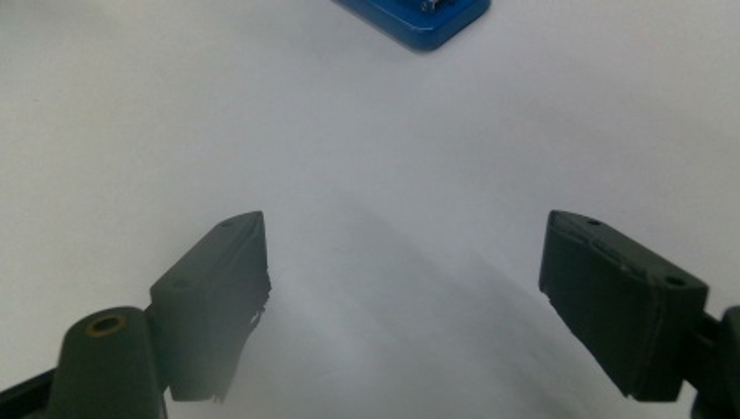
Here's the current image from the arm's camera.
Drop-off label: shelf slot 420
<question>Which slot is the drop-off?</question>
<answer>Shelf slot 420</answer>
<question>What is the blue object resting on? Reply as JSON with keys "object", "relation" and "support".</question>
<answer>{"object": "blue object", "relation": "on", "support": "plain pale surface"}</answer>
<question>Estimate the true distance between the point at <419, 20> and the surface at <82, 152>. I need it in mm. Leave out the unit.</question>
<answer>165</answer>
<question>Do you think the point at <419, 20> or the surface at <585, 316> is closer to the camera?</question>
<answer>surface at <585, 316></answer>
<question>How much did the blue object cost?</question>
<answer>Can't tell from the photo.</answer>
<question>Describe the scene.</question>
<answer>Two dark gripper fingers reach in from the lower left and right, held apart with nothing between them. Beyond them is a plain, pale surface with soft shadows. Part of a blue object with rounded corners and a bit of metal shows at the top edge.</answer>
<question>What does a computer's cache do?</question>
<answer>It keeps frequently used data close at hand so it can be fetched faster.</answer>
